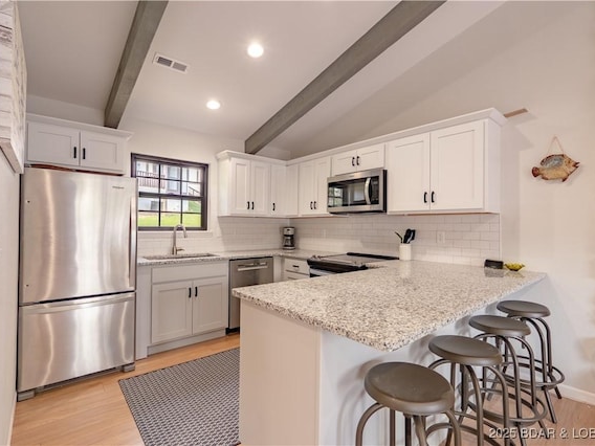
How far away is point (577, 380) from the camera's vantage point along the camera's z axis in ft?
7.62

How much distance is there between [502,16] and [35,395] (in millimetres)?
4809

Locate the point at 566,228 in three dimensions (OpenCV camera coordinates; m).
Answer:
(2.11, 0.05, 2.38)

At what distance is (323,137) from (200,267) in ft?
8.00

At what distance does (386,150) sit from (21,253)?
323 centimetres

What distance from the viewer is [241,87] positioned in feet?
10.7

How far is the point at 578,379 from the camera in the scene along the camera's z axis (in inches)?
91.2

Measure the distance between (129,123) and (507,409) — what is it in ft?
13.4

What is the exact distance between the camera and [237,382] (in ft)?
8.37

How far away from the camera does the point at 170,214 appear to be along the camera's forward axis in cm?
385

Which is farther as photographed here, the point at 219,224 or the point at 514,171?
the point at 219,224

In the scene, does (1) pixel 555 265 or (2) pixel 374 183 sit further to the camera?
(2) pixel 374 183

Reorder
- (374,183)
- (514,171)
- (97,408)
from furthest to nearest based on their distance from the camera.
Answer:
1. (374,183)
2. (514,171)
3. (97,408)

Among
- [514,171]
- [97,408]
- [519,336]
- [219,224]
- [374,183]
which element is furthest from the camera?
[219,224]

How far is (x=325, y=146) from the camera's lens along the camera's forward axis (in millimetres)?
4391

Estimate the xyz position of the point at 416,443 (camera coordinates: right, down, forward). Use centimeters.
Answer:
(65, 120, 167)

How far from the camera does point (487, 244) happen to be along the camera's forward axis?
2788 mm

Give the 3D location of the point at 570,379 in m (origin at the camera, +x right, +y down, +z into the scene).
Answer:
(2.12, 1.22, 2.36)

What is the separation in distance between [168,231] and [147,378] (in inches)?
65.2

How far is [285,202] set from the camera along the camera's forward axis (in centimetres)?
445

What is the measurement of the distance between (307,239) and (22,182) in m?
3.25

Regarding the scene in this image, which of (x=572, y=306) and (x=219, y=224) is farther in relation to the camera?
(x=219, y=224)

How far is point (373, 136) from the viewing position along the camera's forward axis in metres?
3.77
